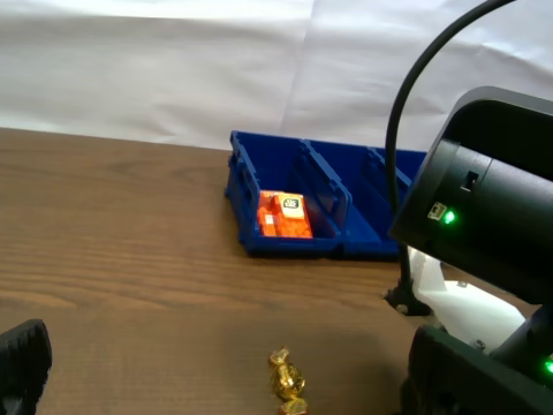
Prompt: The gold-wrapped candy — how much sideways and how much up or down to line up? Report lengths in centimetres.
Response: right by 4 cm, then down by 16 cm

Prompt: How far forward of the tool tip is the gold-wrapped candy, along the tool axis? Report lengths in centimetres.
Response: 12 cm

